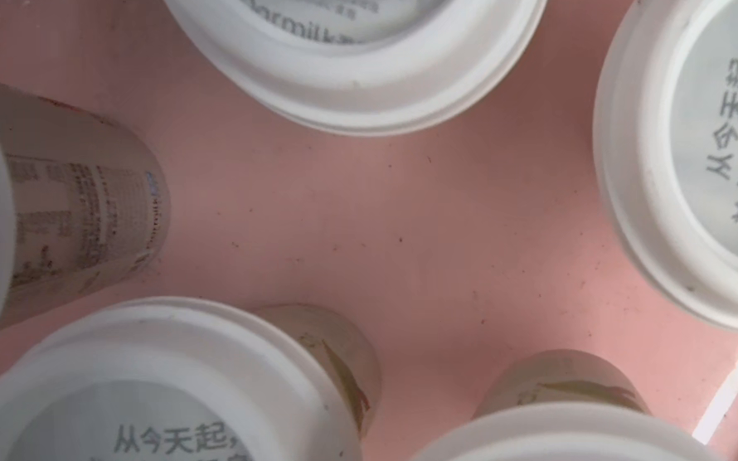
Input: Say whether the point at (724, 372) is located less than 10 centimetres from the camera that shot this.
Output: no
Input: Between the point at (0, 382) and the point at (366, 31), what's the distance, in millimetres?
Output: It's about 88 millimetres.
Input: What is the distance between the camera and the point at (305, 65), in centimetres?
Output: Around 10.4 centimetres.
